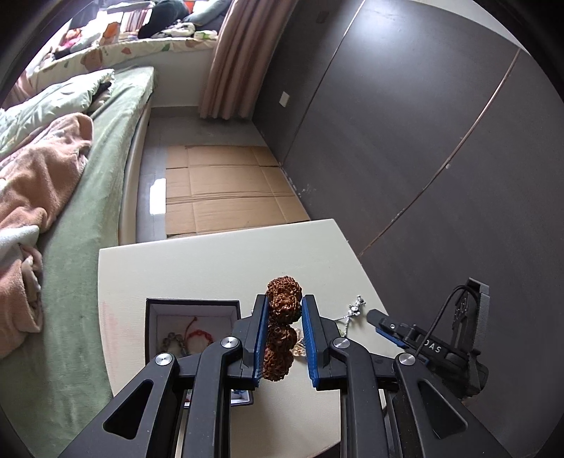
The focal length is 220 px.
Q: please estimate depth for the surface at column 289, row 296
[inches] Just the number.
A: 5.2
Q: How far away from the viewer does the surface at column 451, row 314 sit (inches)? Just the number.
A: 19.7
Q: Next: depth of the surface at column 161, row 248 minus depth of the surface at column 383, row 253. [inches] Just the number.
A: -17.6
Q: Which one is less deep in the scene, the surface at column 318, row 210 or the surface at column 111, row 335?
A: surface at column 111, row 335
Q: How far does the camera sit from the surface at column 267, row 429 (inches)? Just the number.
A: 7.5
